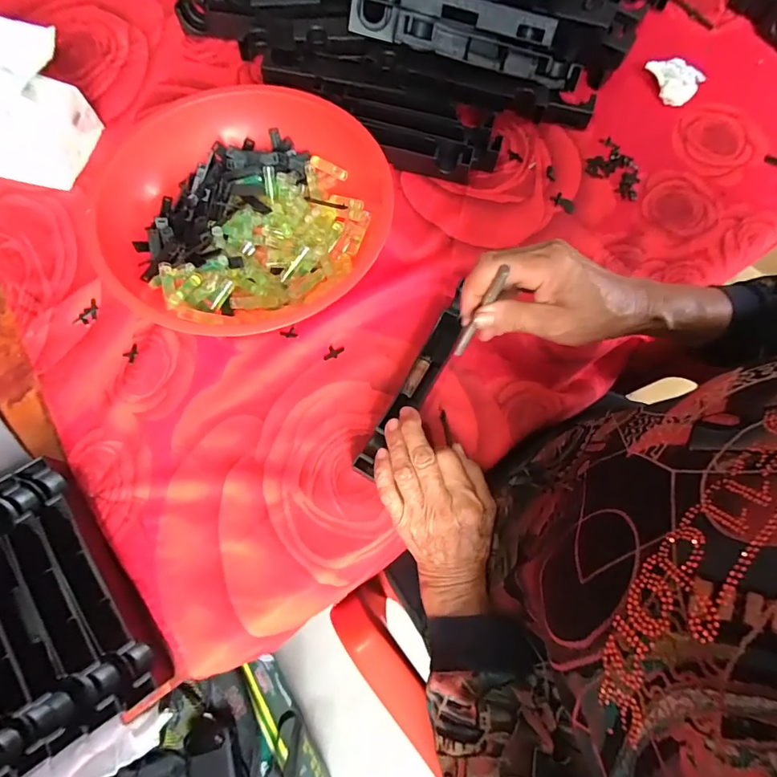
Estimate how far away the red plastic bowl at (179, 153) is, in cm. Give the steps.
Edge pixels: (86, 206), (394, 206)
Physical size ≈ 28.0 cm
Apparent size = 394 - 86 = 308 px
Focal length ≈ 460 px
Distance = focal length × physical size / apparent size = 460 × 28.0 / 308 = 41.8 cm
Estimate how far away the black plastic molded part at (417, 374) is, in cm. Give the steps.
Edge pixels: (462, 282), (354, 466)
Physical size ≈ 18.5 cm
Apparent size = √((462 - 354)² + (466 - 282)²) = 213 px
Distance = focal length × physical size / apparent size = 460 × 18.5 / 213 = 40.0 cm
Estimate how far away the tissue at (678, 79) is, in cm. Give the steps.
Edge pixels: (650, 74), (704, 74)
Physical size ≈ 6.1 cm
Apparent size = 704 - 650 = 54 px
Distance = focal length × physical size / apparent size = 460 × 6.1 / 54 = 52.0 cm
